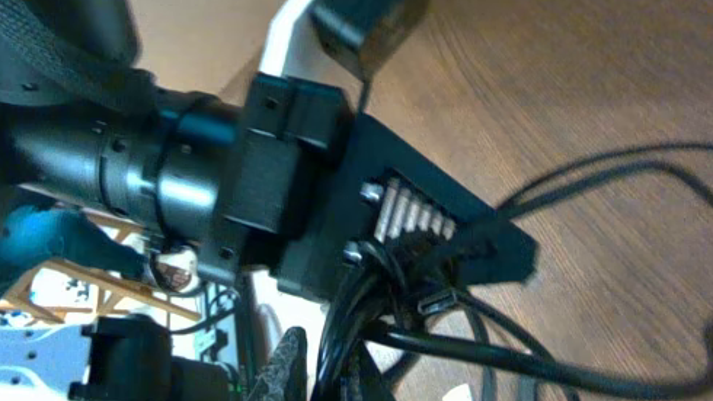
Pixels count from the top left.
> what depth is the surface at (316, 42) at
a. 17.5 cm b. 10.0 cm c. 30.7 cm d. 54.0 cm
a
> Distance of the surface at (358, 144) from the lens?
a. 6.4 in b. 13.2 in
a
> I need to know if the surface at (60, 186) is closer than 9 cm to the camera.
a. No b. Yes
a
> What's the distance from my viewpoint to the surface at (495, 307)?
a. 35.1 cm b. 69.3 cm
a
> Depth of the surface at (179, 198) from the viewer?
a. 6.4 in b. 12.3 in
a
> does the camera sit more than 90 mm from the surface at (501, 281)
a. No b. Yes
b
